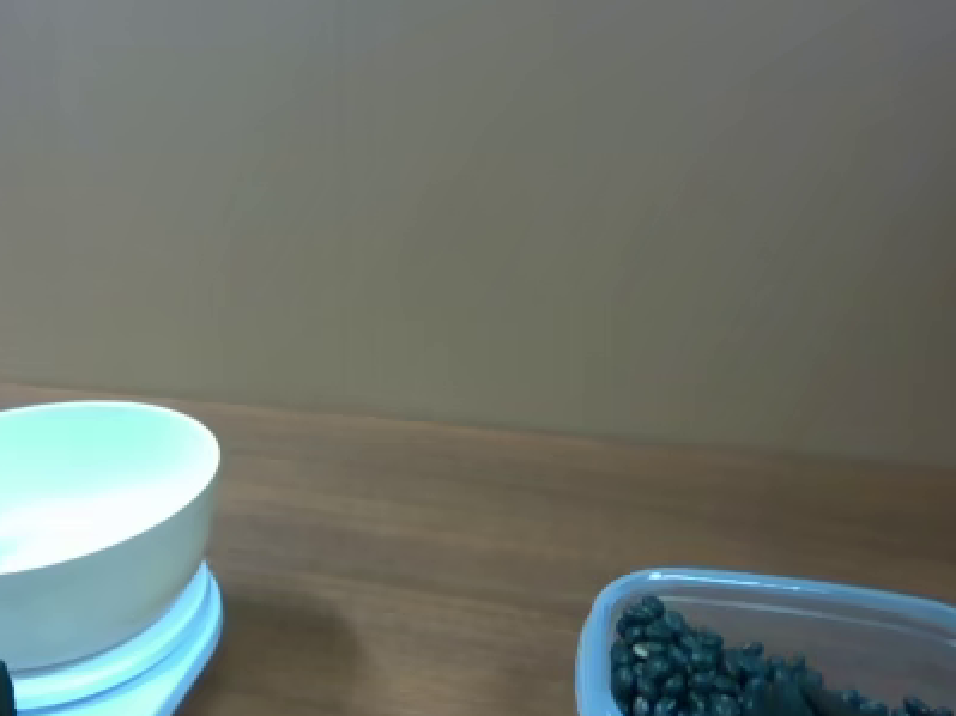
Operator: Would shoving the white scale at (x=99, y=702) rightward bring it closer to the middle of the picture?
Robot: yes
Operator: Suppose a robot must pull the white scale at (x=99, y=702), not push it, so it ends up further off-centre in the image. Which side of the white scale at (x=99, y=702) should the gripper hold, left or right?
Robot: left
